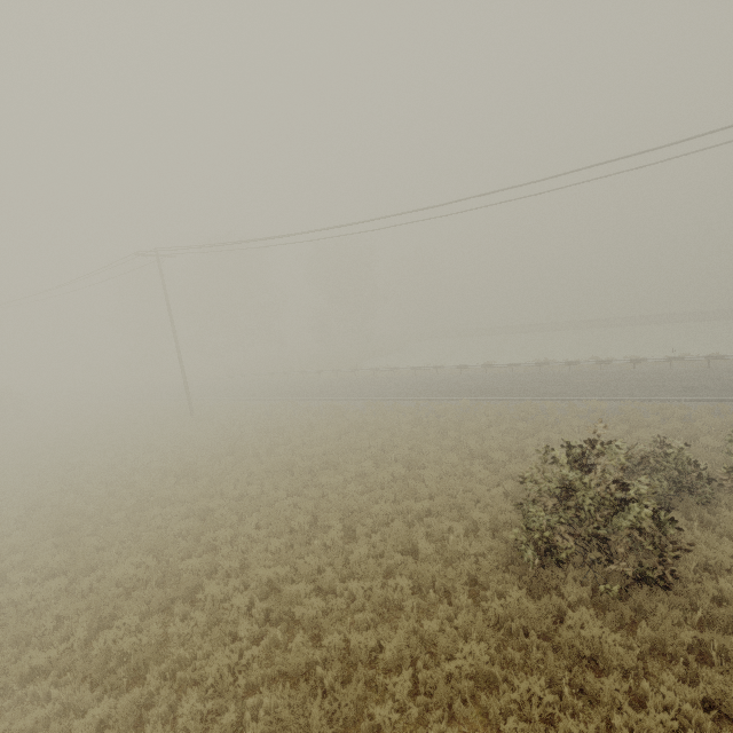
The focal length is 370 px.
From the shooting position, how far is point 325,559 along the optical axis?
32.4 ft

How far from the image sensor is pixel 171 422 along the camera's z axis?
2614 cm

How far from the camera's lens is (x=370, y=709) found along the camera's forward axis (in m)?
5.96

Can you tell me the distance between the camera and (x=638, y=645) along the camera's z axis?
6.82 m

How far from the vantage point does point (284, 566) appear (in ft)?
30.7

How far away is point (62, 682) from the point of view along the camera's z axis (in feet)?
24.5

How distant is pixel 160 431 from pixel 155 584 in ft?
53.4

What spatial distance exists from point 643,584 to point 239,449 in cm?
1654

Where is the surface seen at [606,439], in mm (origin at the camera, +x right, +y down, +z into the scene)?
(9600, 2910, 14664)

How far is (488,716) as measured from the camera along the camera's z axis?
6090 millimetres

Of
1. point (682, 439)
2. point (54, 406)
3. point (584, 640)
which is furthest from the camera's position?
point (54, 406)

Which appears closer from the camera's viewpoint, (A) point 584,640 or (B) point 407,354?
(A) point 584,640

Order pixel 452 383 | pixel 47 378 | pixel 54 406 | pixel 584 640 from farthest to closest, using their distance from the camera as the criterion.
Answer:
pixel 47 378
pixel 54 406
pixel 452 383
pixel 584 640

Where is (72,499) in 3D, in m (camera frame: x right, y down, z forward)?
(-12.37, 5.62, 15.43)

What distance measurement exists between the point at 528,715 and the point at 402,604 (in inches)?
117

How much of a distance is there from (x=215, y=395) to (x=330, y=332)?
22.2 metres

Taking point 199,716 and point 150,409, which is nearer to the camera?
point 199,716

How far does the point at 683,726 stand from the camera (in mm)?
5523

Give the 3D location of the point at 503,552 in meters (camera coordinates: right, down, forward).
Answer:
(3.44, 4.68, 9.21)

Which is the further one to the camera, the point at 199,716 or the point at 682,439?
the point at 682,439

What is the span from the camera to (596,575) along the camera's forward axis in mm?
8430
